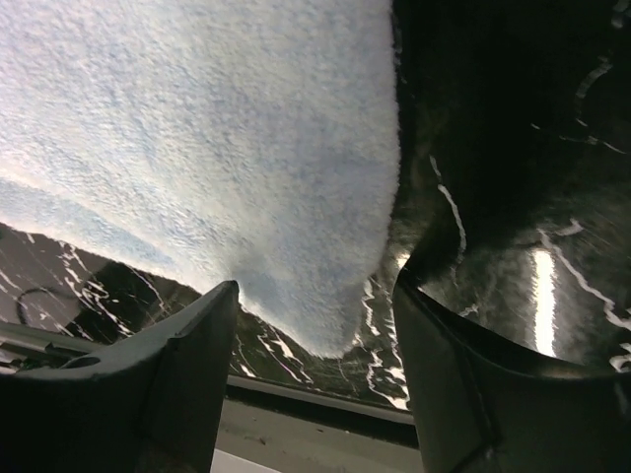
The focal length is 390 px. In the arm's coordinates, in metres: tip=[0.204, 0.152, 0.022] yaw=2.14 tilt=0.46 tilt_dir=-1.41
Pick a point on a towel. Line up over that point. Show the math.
Towel: pixel (202, 143)
Spot straight below the gripper: (314, 290)
Gap right in the image ≈ -0.032 m
Gap up in the image ≈ 0.060 m
Image right, in the arm's axes = (cos(yaw), sin(yaw)) = (cos(2.14), sin(2.14)) = (-0.539, 0.842)
Image up, in the arm's axes = (-sin(yaw), cos(yaw)) = (-0.842, -0.539)
Move = gap right × image right + gap up × image up = -0.032 × (-0.539, 0.842) + 0.060 × (-0.842, -0.539) = (-0.033, -0.059) m
New position = tip + move = (0.204, 0.152) + (-0.033, -0.059) = (0.171, 0.093) m
Length of the move = √((-0.033)² + (-0.059)²) = 0.068 m
Lined up already (within 0.02 m)? 0.068 ≥ 0.02, so no
